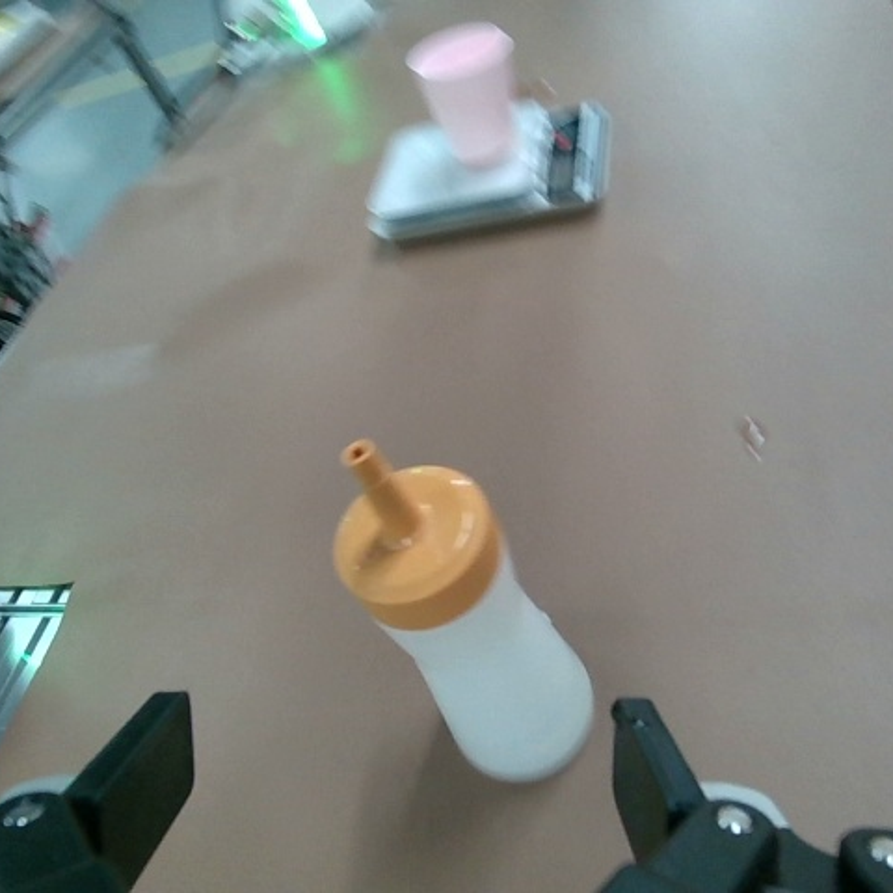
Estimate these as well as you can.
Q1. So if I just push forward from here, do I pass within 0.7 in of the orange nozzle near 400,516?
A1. no

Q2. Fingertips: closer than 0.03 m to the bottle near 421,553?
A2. no

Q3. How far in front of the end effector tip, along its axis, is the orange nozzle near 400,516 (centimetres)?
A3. Roughly 6 cm ahead of the tips.

